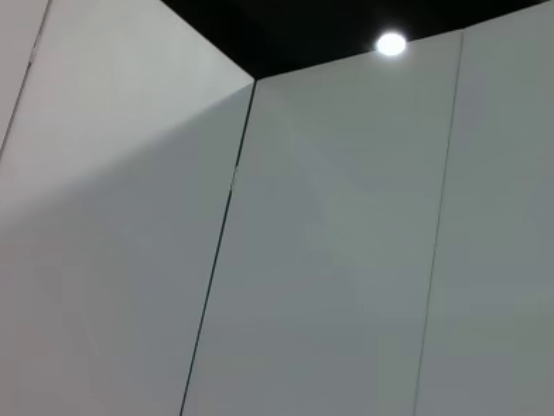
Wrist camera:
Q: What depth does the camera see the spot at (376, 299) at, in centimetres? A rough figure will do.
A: 114
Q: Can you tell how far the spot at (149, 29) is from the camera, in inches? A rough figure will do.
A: 52
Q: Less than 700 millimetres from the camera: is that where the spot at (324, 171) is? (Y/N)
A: N
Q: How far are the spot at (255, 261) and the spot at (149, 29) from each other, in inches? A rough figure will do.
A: 15
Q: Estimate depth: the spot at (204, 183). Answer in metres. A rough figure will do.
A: 1.37
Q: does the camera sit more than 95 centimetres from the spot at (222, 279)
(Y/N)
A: Y
